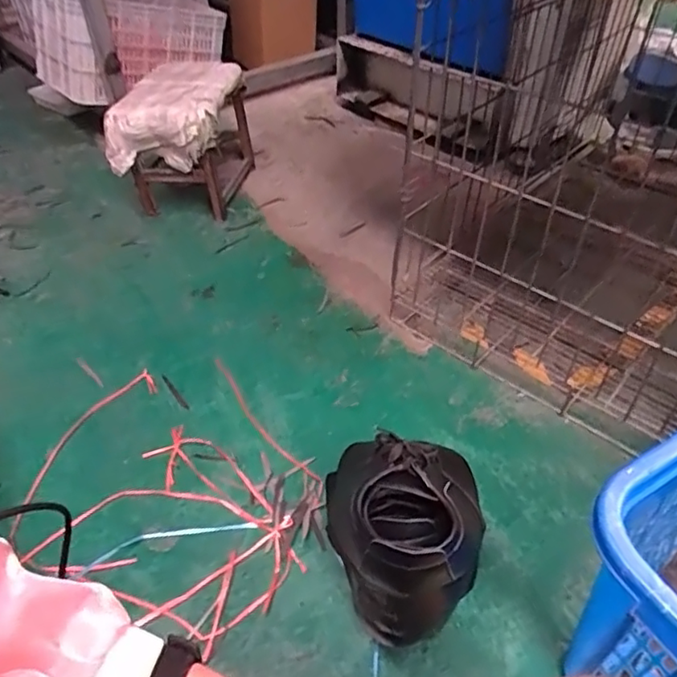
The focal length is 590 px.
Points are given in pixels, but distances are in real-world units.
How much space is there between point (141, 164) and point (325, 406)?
732mm

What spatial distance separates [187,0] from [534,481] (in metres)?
1.678

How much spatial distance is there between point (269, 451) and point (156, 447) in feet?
0.637

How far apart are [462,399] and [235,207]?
2.479ft

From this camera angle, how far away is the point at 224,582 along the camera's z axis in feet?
2.784

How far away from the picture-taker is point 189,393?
1.080 metres

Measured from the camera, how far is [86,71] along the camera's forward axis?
155.7 centimetres

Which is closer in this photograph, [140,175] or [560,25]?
[560,25]

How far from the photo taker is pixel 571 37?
48.98 inches

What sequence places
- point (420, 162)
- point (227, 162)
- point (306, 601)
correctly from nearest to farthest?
point (306, 601) → point (420, 162) → point (227, 162)

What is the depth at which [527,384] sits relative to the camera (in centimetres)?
110.2

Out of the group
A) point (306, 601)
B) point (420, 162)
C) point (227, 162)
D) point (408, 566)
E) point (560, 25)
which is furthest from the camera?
point (227, 162)

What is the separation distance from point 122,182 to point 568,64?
110.5 centimetres

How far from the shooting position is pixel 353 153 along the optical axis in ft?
5.551

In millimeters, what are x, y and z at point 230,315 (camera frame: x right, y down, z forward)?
(-226, -48, 1236)

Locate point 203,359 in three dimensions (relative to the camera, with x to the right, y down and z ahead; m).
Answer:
(-0.260, 0.040, 1.144)

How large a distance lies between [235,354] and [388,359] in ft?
0.982

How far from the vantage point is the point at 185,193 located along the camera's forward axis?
1.433 meters

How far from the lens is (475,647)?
0.795m

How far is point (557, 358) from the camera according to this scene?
1.116 meters

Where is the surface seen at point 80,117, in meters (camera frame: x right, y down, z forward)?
(-0.787, -0.674, 1.809)

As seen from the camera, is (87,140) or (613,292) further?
(87,140)

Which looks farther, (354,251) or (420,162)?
(354,251)
